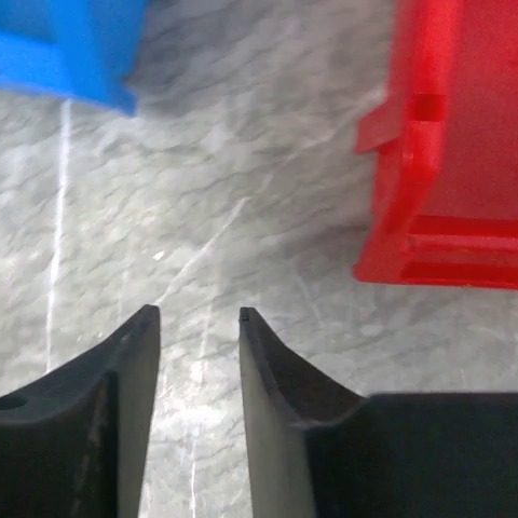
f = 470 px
If the camera had to face the red bin seen at 513,132 squarely, which way would it rotate, right or left?
right
If the photo were flipped horizontally, which side would the blue two-part bin seen at 29,45 be on, left or right?
right
Placing a thin print of this photo face up on a lightbox and looking down, which side would the blue two-part bin seen at 29,45 appear on: right or left?
left
